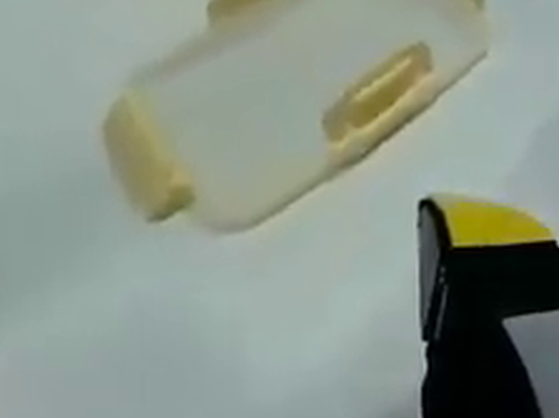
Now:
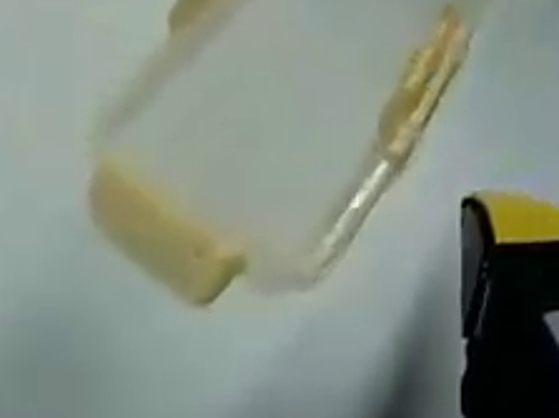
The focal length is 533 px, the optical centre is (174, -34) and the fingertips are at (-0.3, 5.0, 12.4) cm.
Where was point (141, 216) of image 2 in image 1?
[135, 142]
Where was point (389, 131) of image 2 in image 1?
[336, 130]
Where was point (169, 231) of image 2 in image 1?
[149, 158]
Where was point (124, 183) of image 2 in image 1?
[133, 117]
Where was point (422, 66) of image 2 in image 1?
[376, 87]
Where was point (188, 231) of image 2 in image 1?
[162, 161]
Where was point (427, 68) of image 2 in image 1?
[383, 90]
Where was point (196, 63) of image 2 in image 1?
[223, 51]
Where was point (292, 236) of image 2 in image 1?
[236, 192]
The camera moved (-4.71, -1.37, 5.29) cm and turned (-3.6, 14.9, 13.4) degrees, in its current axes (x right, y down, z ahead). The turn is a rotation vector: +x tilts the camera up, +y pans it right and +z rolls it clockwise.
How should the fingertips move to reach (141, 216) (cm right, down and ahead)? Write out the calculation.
In image 1: (135, 142)
Lens distortion: large, but it has little effect on this depth
Corrected for the turn = (135, 142) rotated by (3.6, -14.9, -13.4) degrees = (33, 133)
Disparity in x = 33 − 141 = -108 px
Pixels from centre = 33 − 174 = -141 px
Depth = (focal length × move right − pixels from centre × move ahead) ÷ disparity = (533 × (-4.71) − (-141) × 5.29) ÷ (-108) = (-2510.43 − (-745.89)) ÷ (-108) = -1764.54 ÷ (-108) = 16.3 cm
Right of the camera ≈ -1.1 cm
Down from the camera ≈ 8.3 cm
From the fingertips = (right, down, depth) − fingertips = (-1.1, 8.3, 16.3) − (-0.3, 5.0, 12.4) = (-0.8, 3.3, 3.9) cm
Between the fingers? no
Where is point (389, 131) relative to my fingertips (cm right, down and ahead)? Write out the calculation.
In image 1: (336, 130)
Lens distortion: large, but it has little effect on this depth
Corrected for the turn = (336, 130) rotated by (3.6, -14.9, -13.4) degrees = (220, 63)
Disparity in x = 220 − 389 = -169 px
Pixels from centre = 220 − 174 = 46 px
Depth = (focal length × move right − pixels from centre × move ahead) ÷ disparity = (533 × (-4.71) − 46 × 5.29) ÷ (-169) = (-2510.43 − 243.34) ÷ (-169) = -2753.77 ÷ (-169) = 16.3 cm
Right of the camera ≈ 7.3 cm
Down from the camera ≈ 5.6 cm
From the fingertips = (right, down, depth) − fingertips = (7.3, 5.6, 16.3) − (-0.3, 5.0, 12.4) = (7.6, 0.6, 3.9) cm
Between the fingers? no
